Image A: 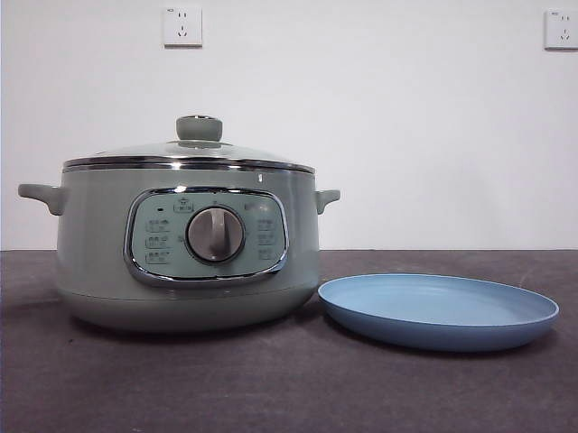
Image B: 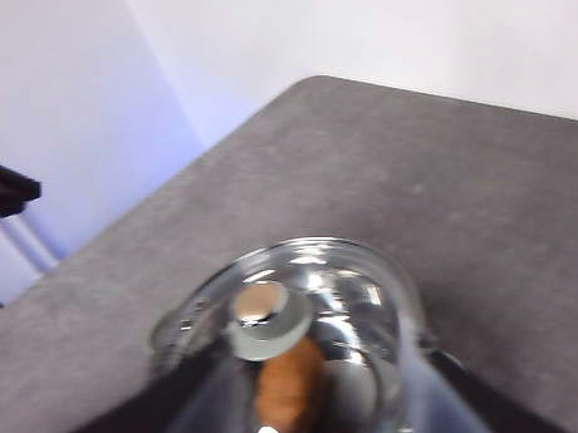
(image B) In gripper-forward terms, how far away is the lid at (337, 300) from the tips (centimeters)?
36.7

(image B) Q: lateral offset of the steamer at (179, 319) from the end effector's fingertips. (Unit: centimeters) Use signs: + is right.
-13.1

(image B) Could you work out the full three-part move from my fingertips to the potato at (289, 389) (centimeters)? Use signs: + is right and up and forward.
(-2.6, -22.0, 27.9)

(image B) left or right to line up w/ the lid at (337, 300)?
right

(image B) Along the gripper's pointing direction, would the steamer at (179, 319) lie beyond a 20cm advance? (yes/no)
yes

